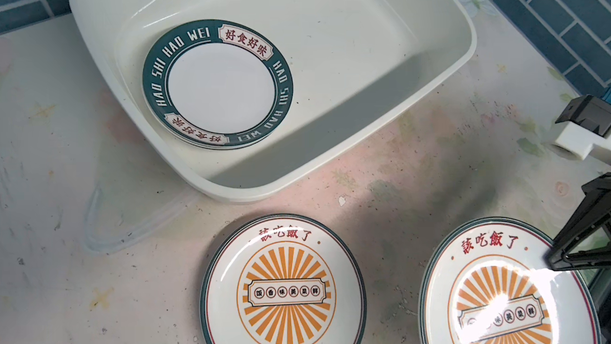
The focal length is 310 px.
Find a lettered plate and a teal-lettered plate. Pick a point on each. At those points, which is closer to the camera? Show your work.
Lettered plate: at (508, 316), depth ≈ 29.0 cm
Teal-lettered plate: at (217, 83), depth ≈ 40.0 cm
Depths: 29.0 < 40.0
Answer: lettered plate
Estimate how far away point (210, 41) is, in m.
0.409
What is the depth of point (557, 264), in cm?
29.6
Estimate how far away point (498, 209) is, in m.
0.458
